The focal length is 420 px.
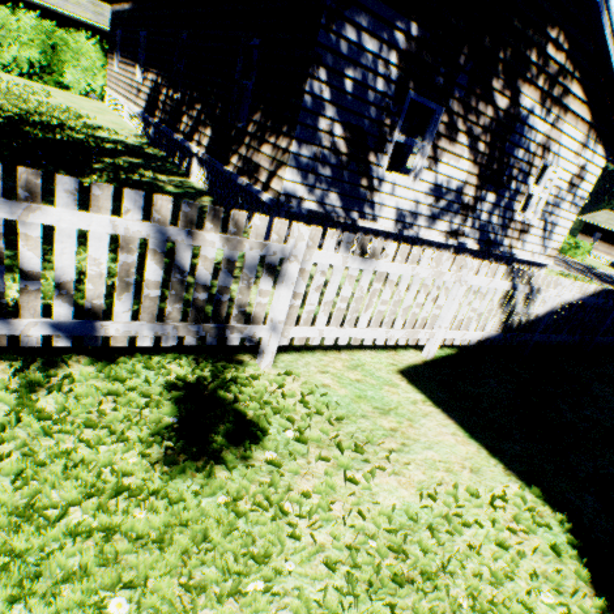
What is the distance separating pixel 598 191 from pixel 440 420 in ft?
294

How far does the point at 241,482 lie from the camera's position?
107 inches

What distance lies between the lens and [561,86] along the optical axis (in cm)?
999

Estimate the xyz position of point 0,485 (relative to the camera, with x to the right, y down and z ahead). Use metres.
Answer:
(-1.62, 0.96, 2.30)

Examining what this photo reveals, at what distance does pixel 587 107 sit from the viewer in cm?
1077

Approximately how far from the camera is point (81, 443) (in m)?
2.76

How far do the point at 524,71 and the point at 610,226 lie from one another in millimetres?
59639

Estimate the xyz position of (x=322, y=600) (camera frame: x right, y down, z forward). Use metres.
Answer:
(0.08, 1.61, 2.13)

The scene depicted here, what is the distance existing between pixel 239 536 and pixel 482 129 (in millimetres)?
9823

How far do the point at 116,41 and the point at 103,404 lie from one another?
22.8 metres

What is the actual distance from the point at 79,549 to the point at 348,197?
7586 mm

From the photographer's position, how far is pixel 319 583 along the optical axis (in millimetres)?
2222

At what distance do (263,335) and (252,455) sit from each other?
1.36 m

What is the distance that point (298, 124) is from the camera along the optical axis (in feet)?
24.5

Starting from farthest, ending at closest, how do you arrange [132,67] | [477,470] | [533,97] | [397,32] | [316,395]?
1. [132,67]
2. [533,97]
3. [397,32]
4. [316,395]
5. [477,470]

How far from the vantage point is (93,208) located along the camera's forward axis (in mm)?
3002

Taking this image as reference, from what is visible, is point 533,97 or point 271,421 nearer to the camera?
point 271,421

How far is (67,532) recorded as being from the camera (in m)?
2.13

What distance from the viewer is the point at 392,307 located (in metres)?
4.83

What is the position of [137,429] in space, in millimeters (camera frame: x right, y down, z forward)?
(-1161, 859, 2937)

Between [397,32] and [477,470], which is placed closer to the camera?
[477,470]

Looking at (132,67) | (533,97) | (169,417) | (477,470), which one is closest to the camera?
(169,417)

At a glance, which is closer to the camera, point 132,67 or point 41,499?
point 41,499
